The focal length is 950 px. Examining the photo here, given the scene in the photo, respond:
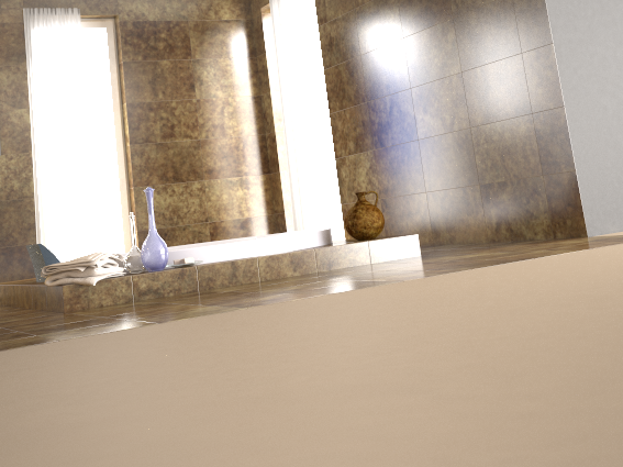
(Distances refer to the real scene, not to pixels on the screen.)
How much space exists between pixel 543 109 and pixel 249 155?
3.66m

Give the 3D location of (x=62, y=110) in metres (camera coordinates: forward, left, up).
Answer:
(7.76, 2.05, 1.00)

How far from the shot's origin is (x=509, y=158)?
571 centimetres

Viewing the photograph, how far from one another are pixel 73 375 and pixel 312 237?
3201mm

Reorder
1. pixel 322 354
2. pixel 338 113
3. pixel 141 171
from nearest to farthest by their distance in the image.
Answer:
pixel 322 354 < pixel 338 113 < pixel 141 171

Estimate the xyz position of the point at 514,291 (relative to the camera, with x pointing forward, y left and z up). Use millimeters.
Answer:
(2914, -601, -164)

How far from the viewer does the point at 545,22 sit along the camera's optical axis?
207 inches

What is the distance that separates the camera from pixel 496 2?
560cm

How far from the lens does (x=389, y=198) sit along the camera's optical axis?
693cm

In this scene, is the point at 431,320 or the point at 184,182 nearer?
the point at 431,320

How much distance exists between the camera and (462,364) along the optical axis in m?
1.78

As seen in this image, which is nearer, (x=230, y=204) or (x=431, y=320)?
(x=431, y=320)

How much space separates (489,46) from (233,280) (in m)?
2.15

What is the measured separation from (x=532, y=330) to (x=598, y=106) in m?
3.58

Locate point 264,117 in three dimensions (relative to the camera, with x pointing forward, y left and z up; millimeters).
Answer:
(8598, 428, 1043)

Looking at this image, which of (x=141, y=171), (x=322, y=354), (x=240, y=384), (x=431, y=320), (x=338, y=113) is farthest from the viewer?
(x=141, y=171)

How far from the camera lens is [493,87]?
5738 millimetres

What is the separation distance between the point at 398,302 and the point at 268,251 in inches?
87.3

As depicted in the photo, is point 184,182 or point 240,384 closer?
point 240,384

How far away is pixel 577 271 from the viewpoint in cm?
329

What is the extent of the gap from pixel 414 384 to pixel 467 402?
8.1 inches

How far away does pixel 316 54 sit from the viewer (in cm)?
845

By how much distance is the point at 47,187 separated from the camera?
765cm
